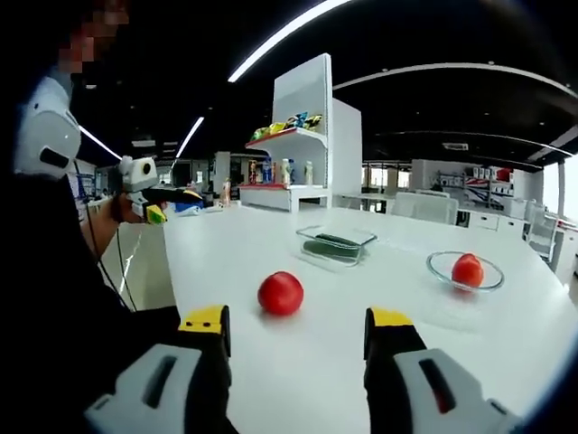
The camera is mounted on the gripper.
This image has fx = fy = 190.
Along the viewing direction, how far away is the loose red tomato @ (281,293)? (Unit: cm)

26 centimeters

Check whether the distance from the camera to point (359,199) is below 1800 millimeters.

no

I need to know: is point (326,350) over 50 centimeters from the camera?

no

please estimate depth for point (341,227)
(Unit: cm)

82 centimeters

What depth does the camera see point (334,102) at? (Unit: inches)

118 inches

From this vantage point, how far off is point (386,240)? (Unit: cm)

62 centimeters

